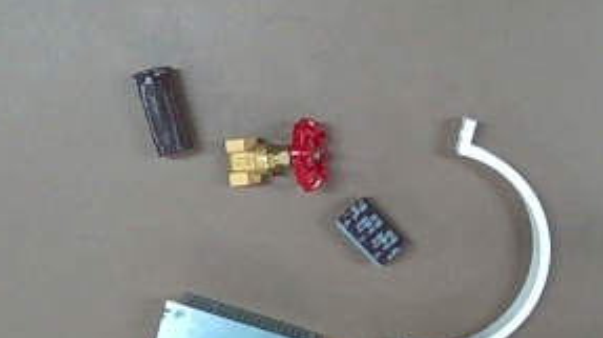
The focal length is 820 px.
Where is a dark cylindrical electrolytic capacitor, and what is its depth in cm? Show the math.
Location: (162, 110)
Opposite edges: (152, 68), (180, 156)
Size in pixels = sqrt((180 - 152)^2 + (156 - 68)^2) = 92 px
True size ≈ 6.5 cm
Depth = focal length * true size / size in pixels = 820 * 6.5 / 92 = 57.9 cm
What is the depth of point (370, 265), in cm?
62.7
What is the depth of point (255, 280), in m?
0.632
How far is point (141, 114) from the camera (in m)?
0.609
